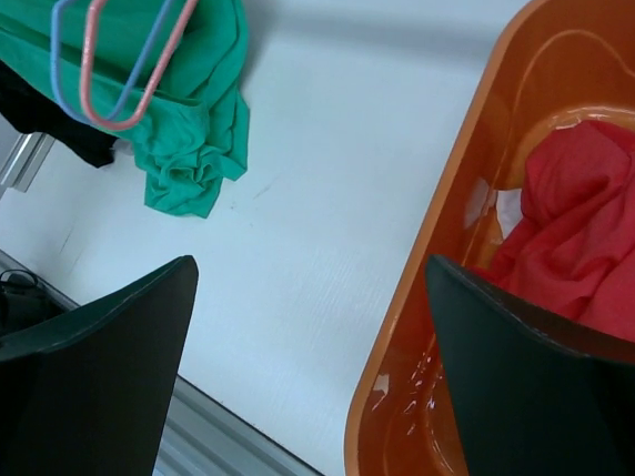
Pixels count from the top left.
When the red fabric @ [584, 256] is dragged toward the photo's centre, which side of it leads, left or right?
left
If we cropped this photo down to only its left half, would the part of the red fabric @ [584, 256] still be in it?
no
